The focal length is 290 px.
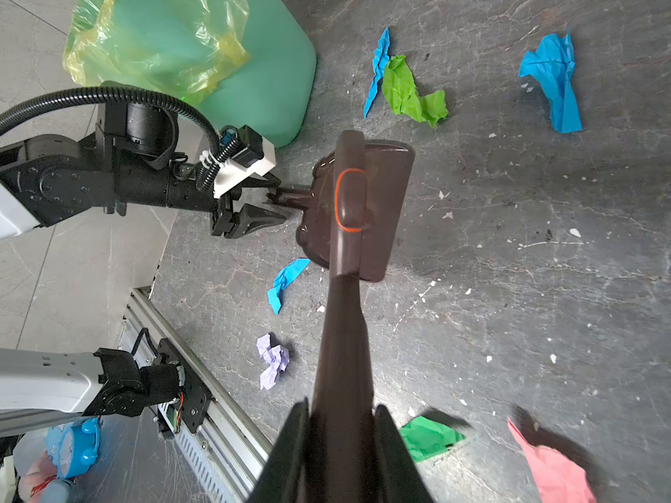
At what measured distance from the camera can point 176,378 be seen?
1.726 feet

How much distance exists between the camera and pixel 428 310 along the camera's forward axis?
1.027 feet

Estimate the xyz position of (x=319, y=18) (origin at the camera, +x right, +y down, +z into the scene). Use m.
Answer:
(-0.029, -0.383, 0.508)

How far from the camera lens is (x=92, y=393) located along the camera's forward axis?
0.408 m

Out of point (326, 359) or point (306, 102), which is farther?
point (306, 102)

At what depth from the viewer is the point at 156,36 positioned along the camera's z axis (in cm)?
29.8

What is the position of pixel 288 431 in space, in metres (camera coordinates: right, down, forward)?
(-0.012, 0.044, 0.076)

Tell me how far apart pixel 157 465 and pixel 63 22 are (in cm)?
78.3

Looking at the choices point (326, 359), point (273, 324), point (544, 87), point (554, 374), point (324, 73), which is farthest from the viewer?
point (324, 73)

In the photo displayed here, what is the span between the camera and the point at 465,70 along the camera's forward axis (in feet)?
1.108

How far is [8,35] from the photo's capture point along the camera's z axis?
49.1 cm

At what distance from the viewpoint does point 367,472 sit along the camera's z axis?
6.9 cm

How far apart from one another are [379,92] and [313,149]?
0.408 feet

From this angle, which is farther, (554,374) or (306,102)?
(306,102)

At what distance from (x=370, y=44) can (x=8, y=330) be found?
85.7cm

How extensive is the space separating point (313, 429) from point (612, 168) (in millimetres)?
317

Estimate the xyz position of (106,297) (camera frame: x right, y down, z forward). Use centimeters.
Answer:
(-55.7, 10.5, 71.1)

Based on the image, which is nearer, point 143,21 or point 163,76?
point 143,21

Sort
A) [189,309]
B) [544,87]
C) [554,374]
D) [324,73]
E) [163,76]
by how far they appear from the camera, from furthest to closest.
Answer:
[189,309]
[324,73]
[163,76]
[544,87]
[554,374]

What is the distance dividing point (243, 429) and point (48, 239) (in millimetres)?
556

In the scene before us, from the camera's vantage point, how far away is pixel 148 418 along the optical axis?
23.23 inches

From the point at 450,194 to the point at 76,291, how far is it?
807 millimetres

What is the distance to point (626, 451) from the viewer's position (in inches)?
8.36
